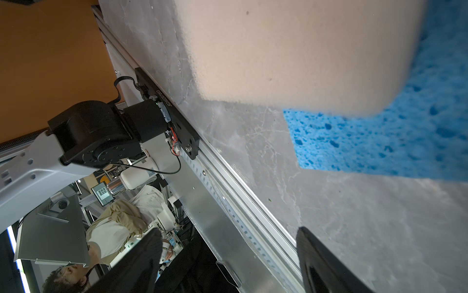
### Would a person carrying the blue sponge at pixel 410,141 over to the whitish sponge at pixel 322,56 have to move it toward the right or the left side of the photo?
left

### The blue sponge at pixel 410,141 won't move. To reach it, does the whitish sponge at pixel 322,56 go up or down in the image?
down

